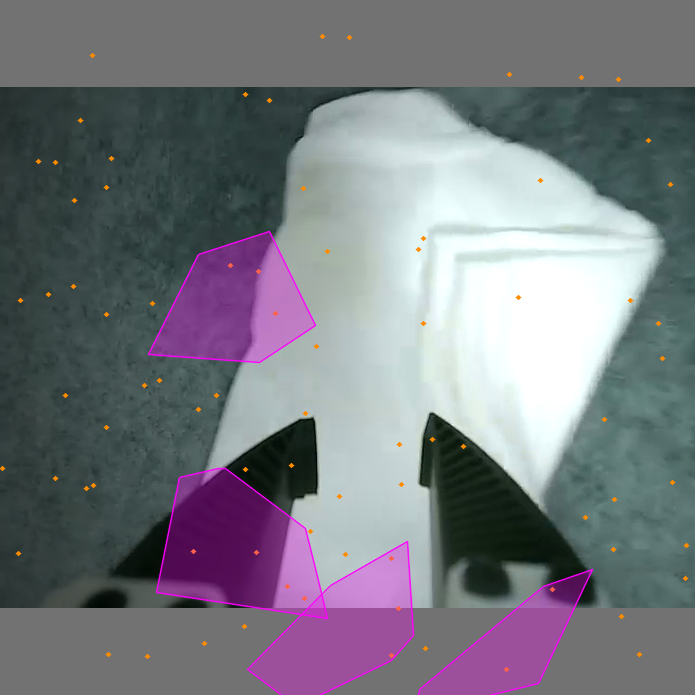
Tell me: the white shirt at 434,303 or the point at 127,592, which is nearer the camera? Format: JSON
{"estimate": "point at 127,592"}
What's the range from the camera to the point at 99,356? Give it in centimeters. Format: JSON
{"estimate_cm": 23.7}
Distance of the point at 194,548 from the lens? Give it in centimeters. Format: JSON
{"estimate_cm": 8.6}
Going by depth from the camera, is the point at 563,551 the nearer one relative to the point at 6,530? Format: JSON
{"estimate": true}
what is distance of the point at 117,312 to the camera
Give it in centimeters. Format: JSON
{"estimate_cm": 23.2}
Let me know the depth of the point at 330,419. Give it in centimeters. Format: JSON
{"estimate_cm": 22.1}
